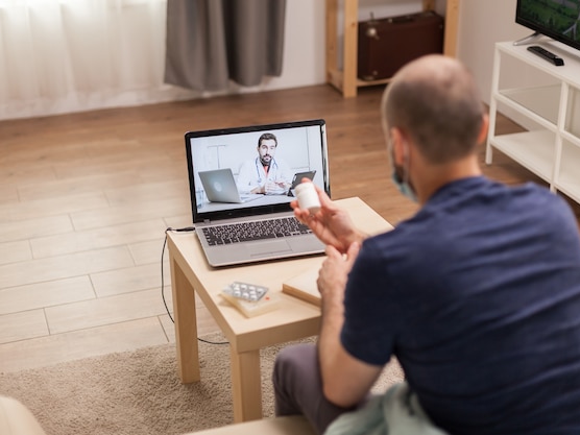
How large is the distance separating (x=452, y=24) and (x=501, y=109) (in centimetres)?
56

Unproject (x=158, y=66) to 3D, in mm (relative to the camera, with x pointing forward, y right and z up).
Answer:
(4831, -693, 794)

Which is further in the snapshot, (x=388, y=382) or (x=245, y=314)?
(x=388, y=382)

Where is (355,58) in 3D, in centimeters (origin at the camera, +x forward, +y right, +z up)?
(487, 35, 84)

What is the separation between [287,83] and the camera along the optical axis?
511cm

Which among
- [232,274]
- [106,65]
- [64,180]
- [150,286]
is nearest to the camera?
[232,274]

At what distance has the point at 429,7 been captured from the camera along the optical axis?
511 cm

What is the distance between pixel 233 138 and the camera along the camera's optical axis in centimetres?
230

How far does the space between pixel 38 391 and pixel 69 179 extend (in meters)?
1.57

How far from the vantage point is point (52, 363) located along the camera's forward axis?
271 centimetres

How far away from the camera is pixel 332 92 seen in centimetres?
501

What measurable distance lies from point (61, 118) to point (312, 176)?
2.70 metres

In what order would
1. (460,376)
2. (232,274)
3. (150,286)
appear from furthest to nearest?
(150,286)
(232,274)
(460,376)

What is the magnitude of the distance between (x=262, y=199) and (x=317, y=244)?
21 centimetres

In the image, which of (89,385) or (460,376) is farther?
(89,385)

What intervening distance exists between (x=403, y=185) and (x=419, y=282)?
21 cm

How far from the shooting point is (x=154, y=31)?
475 centimetres

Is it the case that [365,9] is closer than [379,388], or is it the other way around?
[379,388]

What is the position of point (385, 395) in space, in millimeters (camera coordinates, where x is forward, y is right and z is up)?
(1578, 164, -306)

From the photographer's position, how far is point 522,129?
14.5 ft

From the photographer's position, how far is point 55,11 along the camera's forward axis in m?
4.53

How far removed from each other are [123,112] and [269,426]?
324 cm

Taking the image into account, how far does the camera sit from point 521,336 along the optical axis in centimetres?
139
